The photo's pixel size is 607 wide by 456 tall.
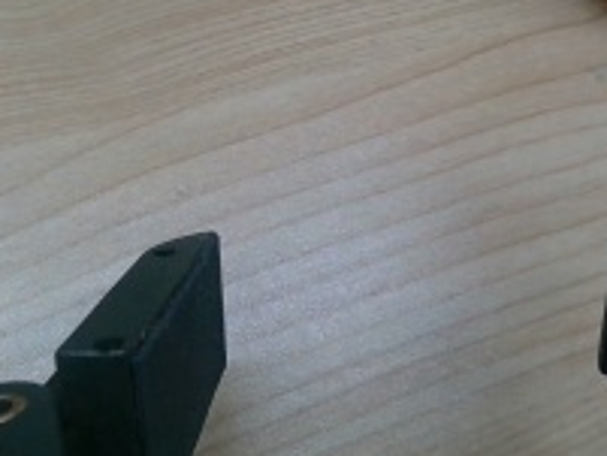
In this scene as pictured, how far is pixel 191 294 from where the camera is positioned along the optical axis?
0.084 meters

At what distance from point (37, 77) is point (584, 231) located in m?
0.122

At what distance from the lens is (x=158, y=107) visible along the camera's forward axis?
145mm

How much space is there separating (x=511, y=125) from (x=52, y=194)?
10.0 cm

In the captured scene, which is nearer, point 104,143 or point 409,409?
point 409,409

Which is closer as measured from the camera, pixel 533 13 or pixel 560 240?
pixel 560 240

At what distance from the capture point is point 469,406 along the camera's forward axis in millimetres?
115

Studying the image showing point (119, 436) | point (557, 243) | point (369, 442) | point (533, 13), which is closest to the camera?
point (119, 436)

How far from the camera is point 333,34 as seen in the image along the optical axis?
15.9 centimetres

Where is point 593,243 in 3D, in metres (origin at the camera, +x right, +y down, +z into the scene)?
(0.061, 0.003, 0.134)

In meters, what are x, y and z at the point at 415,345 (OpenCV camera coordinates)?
(0.021, 0.022, 0.121)

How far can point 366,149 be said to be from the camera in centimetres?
14.3

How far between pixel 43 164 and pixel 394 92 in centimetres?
7.7

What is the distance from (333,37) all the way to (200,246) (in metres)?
0.085

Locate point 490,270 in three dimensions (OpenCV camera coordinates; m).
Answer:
(0.038, 0.009, 0.130)

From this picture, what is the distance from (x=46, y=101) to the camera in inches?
5.66

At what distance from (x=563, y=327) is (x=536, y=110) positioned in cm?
5.5

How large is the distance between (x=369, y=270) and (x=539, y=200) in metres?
0.042

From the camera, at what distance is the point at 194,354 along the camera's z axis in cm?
8.5

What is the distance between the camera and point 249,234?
131 millimetres

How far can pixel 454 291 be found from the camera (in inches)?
5.00

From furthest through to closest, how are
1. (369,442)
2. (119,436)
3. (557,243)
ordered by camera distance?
(557,243) → (369,442) → (119,436)

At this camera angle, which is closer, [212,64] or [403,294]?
[403,294]
